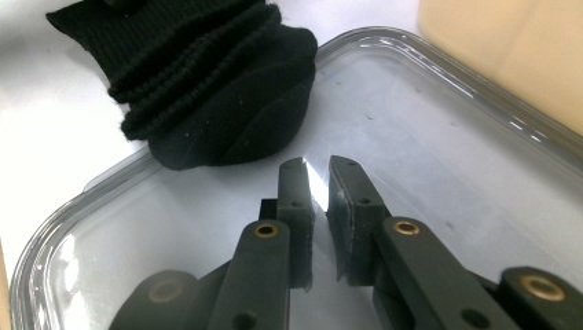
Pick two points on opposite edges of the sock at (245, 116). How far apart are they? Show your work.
True span: about 6.6 cm
Endpoints: (186, 168), (314, 58)
Span in pixels = sqrt((314 - 186)^2 + (168 - 58)^2) = 169 px
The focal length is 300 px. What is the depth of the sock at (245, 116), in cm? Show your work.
Distance from the camera = focal length * true span / span in pixels = 300 * 6.6 / 169 = 11.7 cm
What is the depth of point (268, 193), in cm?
12.1
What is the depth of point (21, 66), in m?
0.188
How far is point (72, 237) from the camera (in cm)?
12.3
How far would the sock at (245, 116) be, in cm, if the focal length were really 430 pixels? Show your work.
Distance from the camera = focal length * true span / span in pixels = 430 * 6.6 / 169 = 16.8 cm
